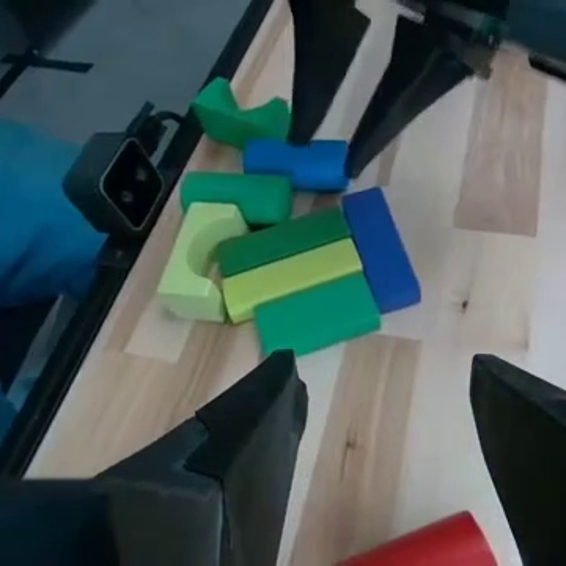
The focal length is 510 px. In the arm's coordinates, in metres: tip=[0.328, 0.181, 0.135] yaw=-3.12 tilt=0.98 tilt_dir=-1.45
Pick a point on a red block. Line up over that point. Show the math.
Red block: at (428, 541)
Where the gripper would land: (413, 508)
Offset right in the picture: about 0.005 m
Offset up in the picture: about -0.016 m
Picture right, in the arm's axes = (cos(yaw), sin(yaw)) = (cos(-3.12), sin(-3.12)) = (-1.000, -0.022)
Picture up, in the arm's axes = (-sin(yaw), cos(yaw)) = (0.022, -1.000)
Move = offset right * picture right + offset up * picture up = 0.005 * (-1.000, -0.022) + (-0.016) * (0.022, -1.000) = (-0.005, 0.016) m
Goal = tip + move = (0.328, 0.181) + (-0.005, 0.016) = (0.323, 0.197) m
Length of the move = sqrt((-0.005)^2 + 0.016^2) = 0.017 m
Lined up before the move (within 0.02 m)? 0.017 < 0.02, so yes
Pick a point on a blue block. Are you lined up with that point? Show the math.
Blue block: at (296, 162)
Where the gripper would land: (413, 508)
Offset right in the picture: about -0.054 m
Offset up in the picture: about 0.188 m
Picture right, in the arm's axes = (cos(yaw), sin(yaw)) = (cos(-3.12), sin(-3.12)) = (-1.000, -0.022)
Picture up, in the arm's axes = (-sin(yaw), cos(yaw)) = (0.022, -1.000)
Move = offset right * picture right + offset up * picture up = -0.054 * (-1.000, -0.022) + 0.188 * (0.022, -1.000) = (0.058, -0.187) m
Goal = tip + move = (0.328, 0.181) + (0.058, -0.187) = (0.386, -0.006) m
Length of the move = sqrt(0.058^2 + (-0.187)^2) = 0.196 m
Lined up (within 0.02 m)? 0.196 >= 0.02, so no
